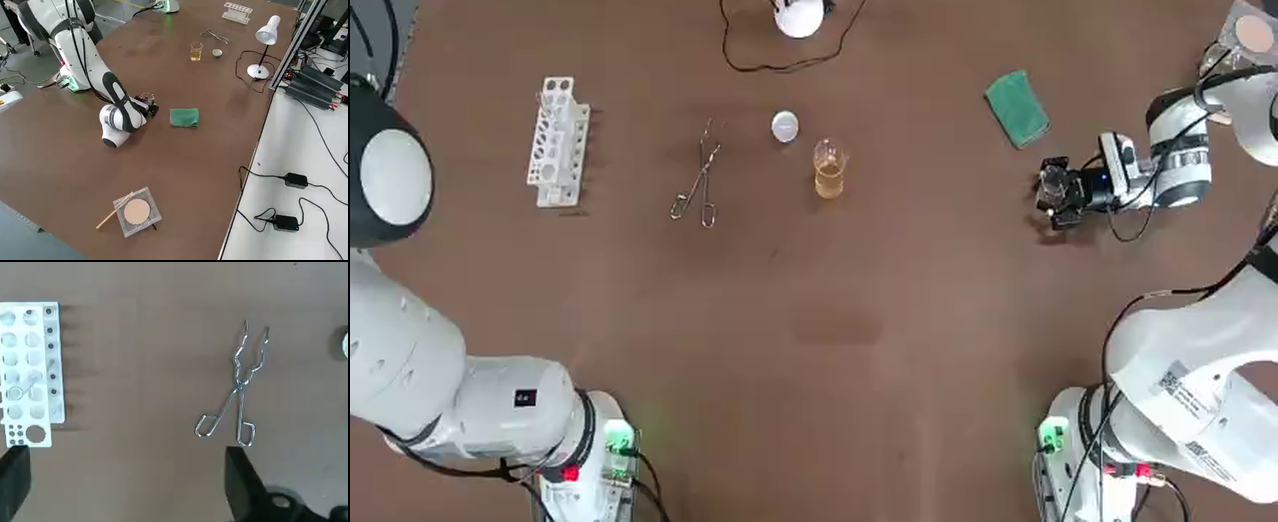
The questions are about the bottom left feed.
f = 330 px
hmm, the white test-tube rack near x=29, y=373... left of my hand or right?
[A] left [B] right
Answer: [A]
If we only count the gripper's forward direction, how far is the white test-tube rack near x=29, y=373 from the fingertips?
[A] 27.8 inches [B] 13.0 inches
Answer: [B]
